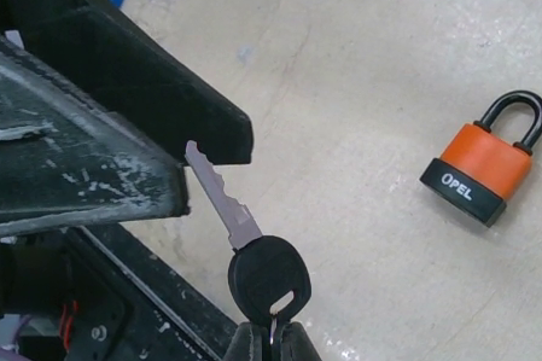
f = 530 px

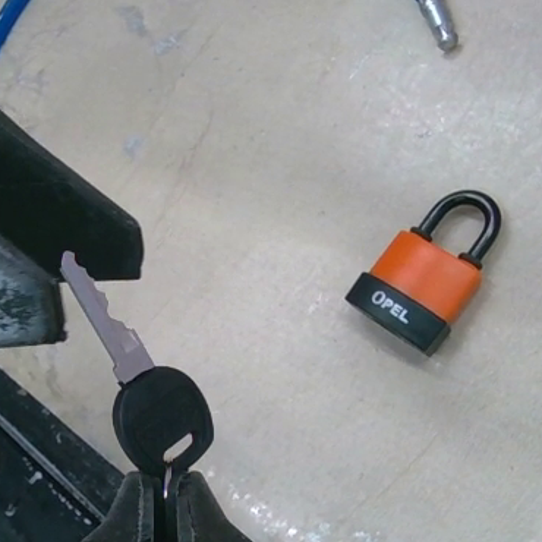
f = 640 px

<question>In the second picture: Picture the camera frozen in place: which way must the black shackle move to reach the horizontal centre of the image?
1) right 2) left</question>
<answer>2) left</answer>
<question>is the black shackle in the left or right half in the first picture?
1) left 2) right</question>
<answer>2) right</answer>
